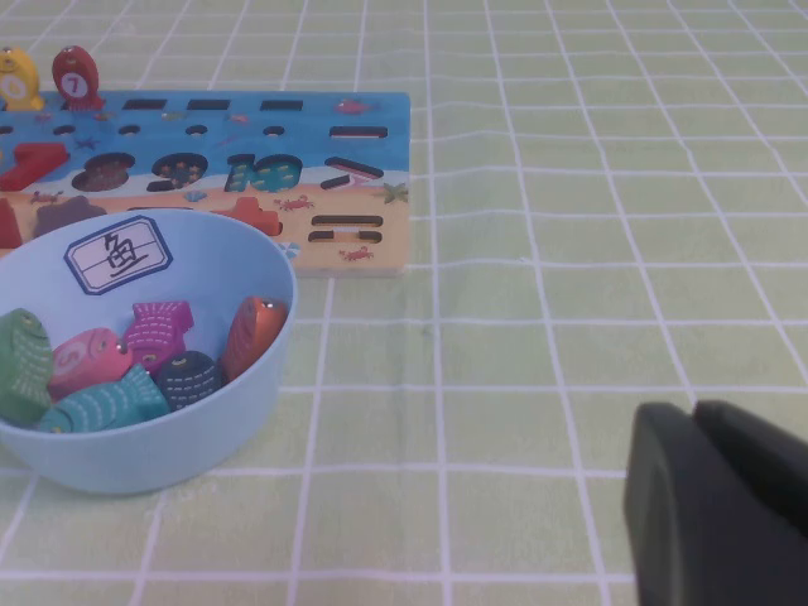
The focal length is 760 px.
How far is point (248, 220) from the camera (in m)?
0.373
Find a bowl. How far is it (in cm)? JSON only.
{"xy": [164, 448], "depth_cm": 23.7}
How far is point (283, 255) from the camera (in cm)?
28.7
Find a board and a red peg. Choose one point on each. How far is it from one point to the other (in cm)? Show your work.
Board: pixel (379, 152), depth ≈ 42.8 cm
Red peg: pixel (76, 77), depth ≈ 46.1 cm
Gap across the image ≈ 18.9 cm
Depth gap = 46.1 - 42.8 = 3.3 cm
Distance = sqrt(gap across the image^2 + depth gap^2) = sqrt(18.9^2 + 3.3^2) = 19.2 cm
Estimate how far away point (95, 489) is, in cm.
24.9
